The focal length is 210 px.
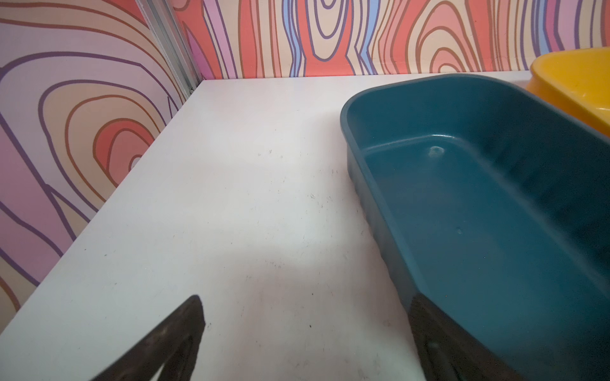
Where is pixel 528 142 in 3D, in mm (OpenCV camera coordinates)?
(185, -35, 178)

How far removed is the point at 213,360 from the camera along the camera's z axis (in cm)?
13.9

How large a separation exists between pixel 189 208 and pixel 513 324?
27.3 centimetres

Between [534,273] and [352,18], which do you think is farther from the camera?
[352,18]

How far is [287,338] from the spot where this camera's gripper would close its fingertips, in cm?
6.6

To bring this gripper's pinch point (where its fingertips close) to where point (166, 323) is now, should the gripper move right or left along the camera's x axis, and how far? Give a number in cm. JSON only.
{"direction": "left", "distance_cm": 4.9}

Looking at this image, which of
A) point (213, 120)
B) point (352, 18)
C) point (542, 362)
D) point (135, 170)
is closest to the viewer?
point (542, 362)

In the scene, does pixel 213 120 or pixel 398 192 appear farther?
pixel 213 120

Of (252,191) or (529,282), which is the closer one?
(529,282)

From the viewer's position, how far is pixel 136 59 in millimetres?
332

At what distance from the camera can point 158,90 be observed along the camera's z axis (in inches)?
14.65

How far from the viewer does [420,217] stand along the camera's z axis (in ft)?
0.609

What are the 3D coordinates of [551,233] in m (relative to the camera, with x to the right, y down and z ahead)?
(0.191, 0.034, 0.166)

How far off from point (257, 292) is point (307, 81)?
32.7 centimetres

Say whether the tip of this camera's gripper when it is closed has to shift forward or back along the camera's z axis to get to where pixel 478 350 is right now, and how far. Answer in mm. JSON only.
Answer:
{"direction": "back", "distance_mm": 30}

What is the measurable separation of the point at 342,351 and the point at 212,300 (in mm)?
100

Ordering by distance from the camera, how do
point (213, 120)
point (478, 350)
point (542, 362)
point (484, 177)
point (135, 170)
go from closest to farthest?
point (478, 350) → point (542, 362) → point (484, 177) → point (135, 170) → point (213, 120)

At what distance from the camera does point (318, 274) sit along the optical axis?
6.51 inches

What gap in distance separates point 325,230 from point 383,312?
0.234ft

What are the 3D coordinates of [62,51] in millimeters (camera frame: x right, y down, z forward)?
(-280, -145, 244)

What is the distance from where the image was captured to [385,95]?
21.2 cm

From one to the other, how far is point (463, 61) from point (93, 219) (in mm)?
564

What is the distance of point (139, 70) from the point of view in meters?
0.337

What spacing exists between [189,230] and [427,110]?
261 mm

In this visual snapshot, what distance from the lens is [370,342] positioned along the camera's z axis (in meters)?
0.138

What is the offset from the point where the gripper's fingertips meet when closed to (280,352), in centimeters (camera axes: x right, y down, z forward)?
(-1.6, 4.9, 4.4)

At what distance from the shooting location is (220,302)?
0.161 metres
